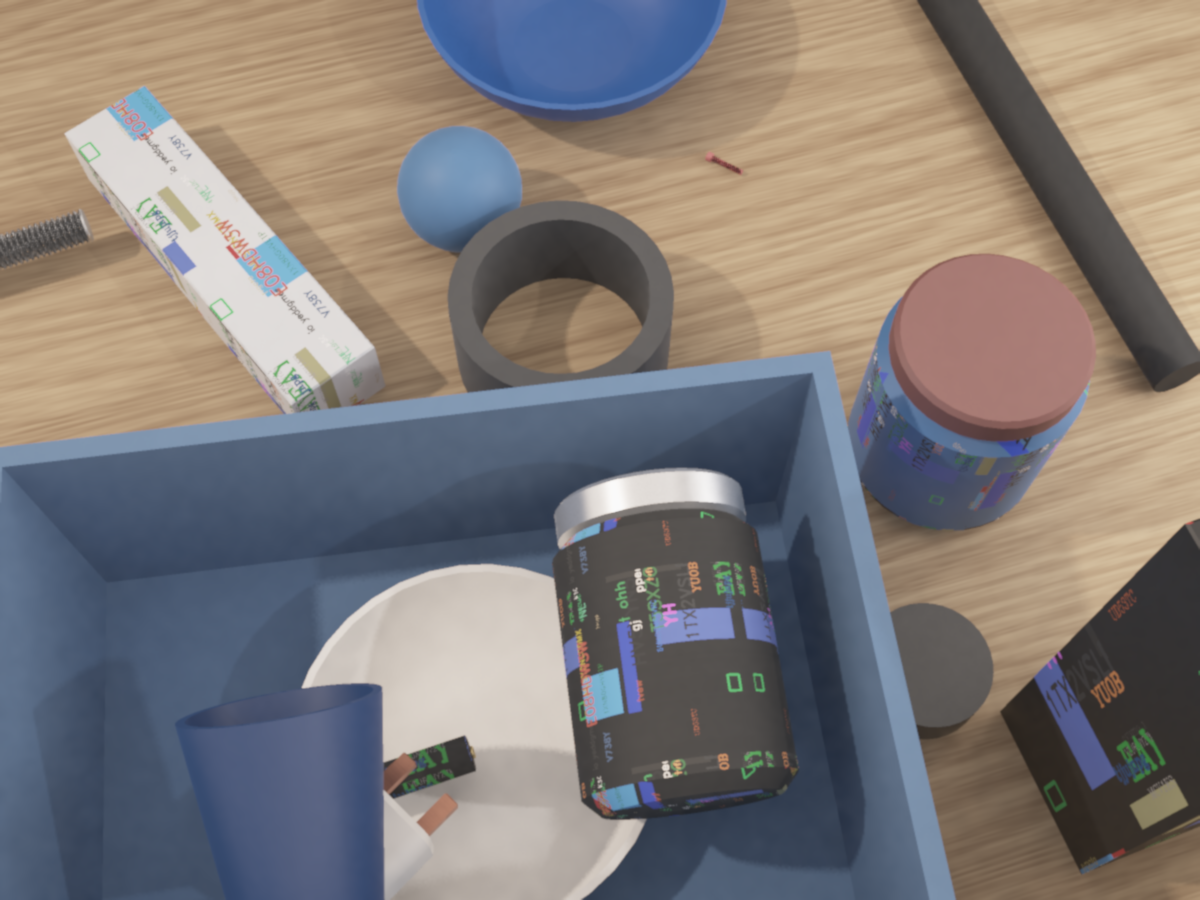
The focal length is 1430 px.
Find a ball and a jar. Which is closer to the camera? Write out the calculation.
Ball: at (457, 185), depth ≈ 62.6 cm
Jar: at (669, 647), depth ≈ 47.7 cm
Compare the depths: 47.7 < 62.6
Answer: jar
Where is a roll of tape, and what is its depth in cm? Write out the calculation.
Pixel: (558, 254)
Endpoints: (448, 303), (671, 278)
Apparent size = √((671 - 448)² + (303 - 278)²) = 224 px
Real size ≈ 9.5 cm
Distance from the camera = focal length · real size / apparent size = 1430 · 9.5 / 224 = 60.6 cm
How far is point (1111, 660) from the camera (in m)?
0.469
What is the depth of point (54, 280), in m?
0.666
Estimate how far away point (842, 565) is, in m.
0.500
